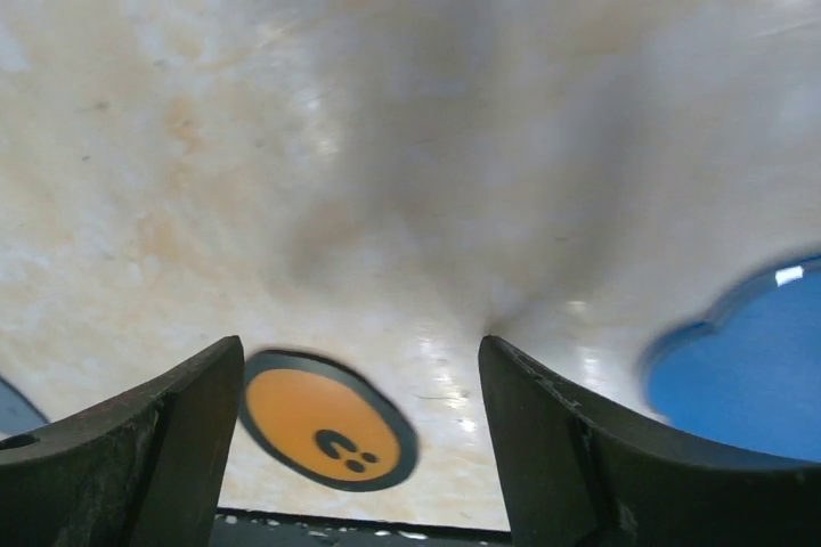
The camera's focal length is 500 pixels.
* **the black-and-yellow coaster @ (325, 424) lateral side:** Left.
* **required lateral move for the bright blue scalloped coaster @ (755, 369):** Right.
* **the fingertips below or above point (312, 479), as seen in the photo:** Above.
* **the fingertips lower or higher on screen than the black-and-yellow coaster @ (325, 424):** Higher.
